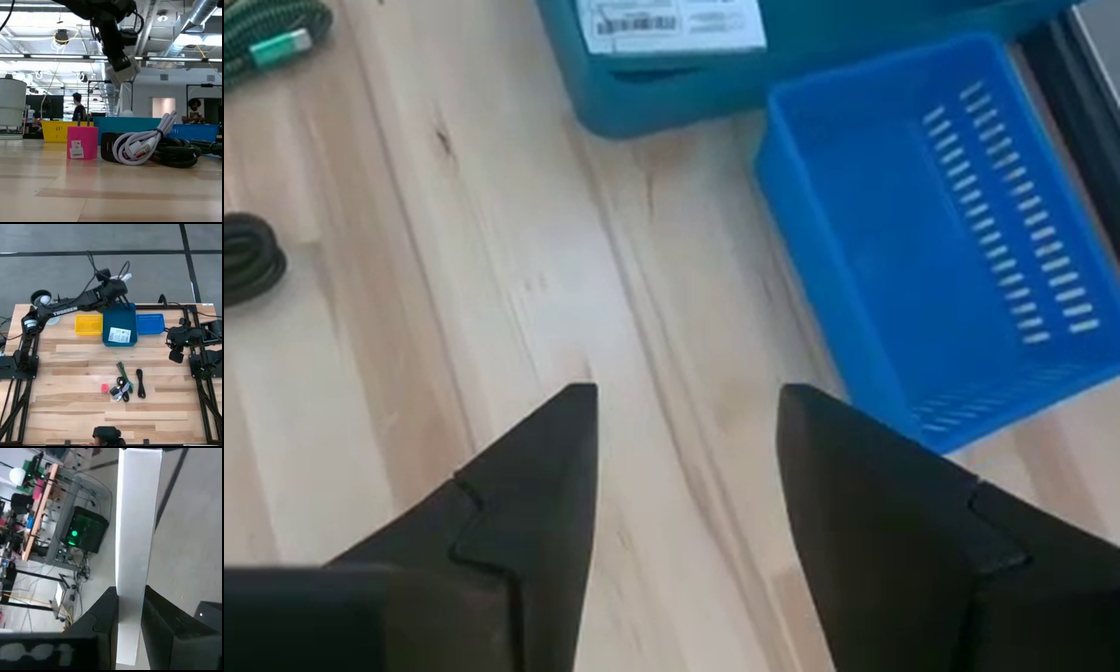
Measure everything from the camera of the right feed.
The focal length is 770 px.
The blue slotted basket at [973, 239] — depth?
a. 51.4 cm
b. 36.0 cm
b.

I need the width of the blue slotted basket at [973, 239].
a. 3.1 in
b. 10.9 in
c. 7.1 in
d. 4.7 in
d.

